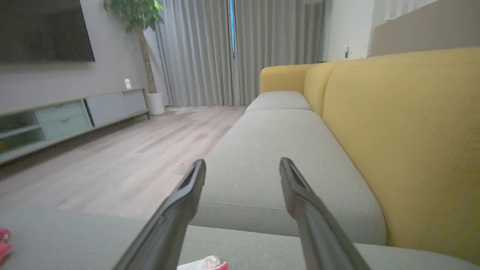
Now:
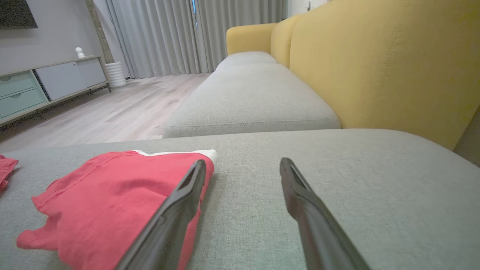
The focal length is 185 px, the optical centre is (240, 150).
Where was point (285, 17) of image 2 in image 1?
[321, 59]
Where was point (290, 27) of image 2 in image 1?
[327, 73]
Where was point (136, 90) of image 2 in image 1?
[171, 120]
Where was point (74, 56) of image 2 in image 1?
[122, 86]
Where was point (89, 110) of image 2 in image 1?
[125, 137]
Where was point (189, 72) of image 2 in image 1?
[223, 104]
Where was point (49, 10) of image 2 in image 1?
[107, 46]
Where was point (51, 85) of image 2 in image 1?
[97, 112]
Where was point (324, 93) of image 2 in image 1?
[363, 167]
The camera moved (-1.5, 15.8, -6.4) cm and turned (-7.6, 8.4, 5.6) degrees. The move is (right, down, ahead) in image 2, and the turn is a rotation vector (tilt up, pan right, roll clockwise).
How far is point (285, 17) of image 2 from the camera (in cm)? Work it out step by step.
In image 1: (321, 59)
Lens distortion: small
With the camera's turn undone = (321, 59) rotated by (7.6, -8.4, -5.6) degrees = (285, 25)
Disparity in y = 25 - 17 = 8 px, too small to triangulate
Estimated depth: about 297.1 cm
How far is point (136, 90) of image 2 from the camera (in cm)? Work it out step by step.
In image 1: (171, 120)
Lens distortion: small
With the camera's turn undone = (171, 120) rotated by (7.6, -8.4, -5.6) degrees = (131, 100)
Disparity in y = 100 - 90 = 10 px
Pixels from centre = 100 - 150 = -50 px
Depth = (focal length * move down - pixels from centre * move ahead) / disparity = (185 * 15.8 - (-50) * (-6.4)) / 10 = (2923 - 320) / 10 = 2603 / 10 = 260.3 cm
